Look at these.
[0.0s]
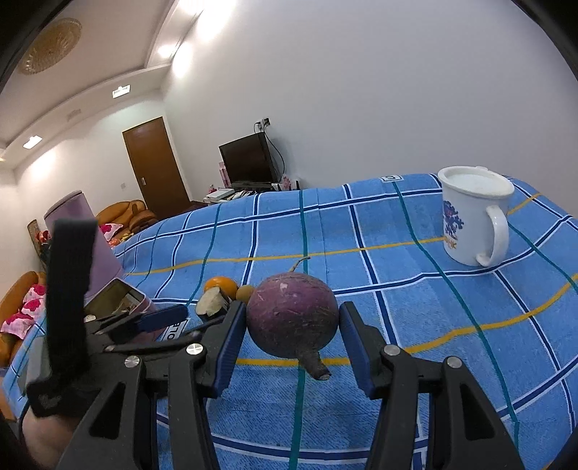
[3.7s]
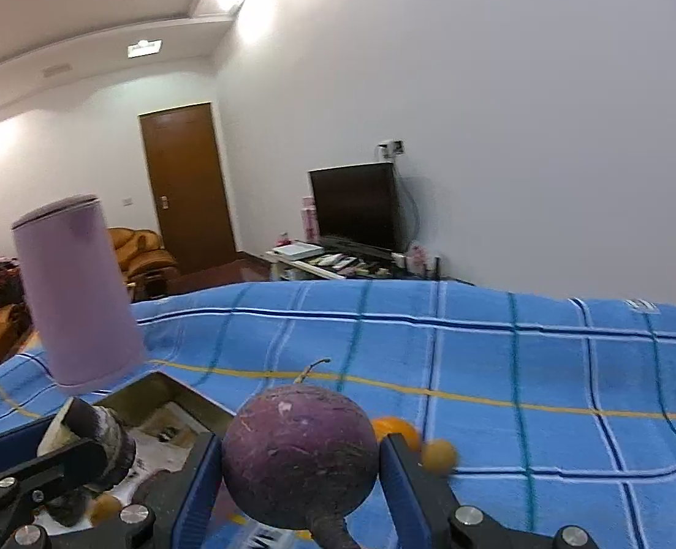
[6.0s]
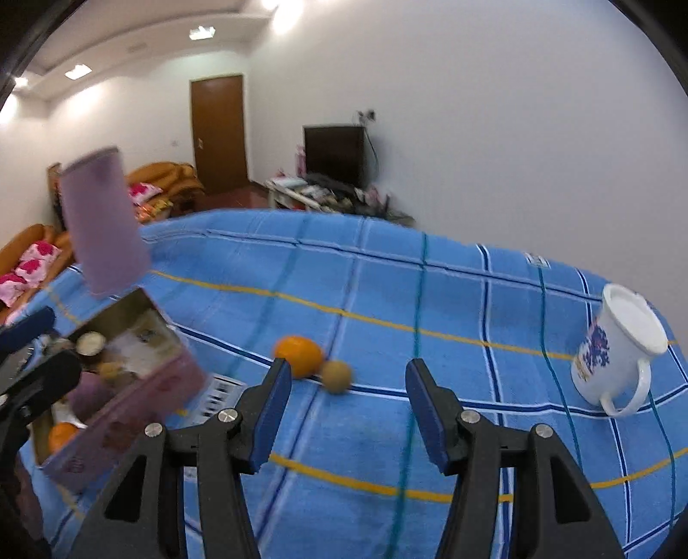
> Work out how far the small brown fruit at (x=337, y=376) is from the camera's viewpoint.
About 0.19 m.
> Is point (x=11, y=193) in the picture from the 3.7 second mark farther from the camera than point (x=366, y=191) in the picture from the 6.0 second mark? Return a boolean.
True
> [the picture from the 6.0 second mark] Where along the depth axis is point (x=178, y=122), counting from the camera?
About 2.74 m.
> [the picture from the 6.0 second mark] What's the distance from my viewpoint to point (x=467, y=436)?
About 0.07 m.
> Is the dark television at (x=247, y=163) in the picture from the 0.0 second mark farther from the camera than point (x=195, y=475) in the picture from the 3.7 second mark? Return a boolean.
True
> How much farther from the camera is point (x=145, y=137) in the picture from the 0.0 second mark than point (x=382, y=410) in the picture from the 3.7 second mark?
2.91 m.
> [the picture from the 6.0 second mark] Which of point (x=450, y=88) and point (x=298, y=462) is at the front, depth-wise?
Point (x=298, y=462).
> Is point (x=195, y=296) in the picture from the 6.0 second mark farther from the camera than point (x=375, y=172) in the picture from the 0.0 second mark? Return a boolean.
False
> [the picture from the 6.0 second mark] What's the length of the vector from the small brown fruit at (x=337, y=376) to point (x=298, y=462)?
About 0.07 m.
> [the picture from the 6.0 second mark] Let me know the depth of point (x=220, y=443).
About 0.06 m.
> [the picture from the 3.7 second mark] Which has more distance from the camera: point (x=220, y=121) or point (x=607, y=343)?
Point (x=220, y=121).
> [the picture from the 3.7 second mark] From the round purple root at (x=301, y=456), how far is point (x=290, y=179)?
About 2.99 m.
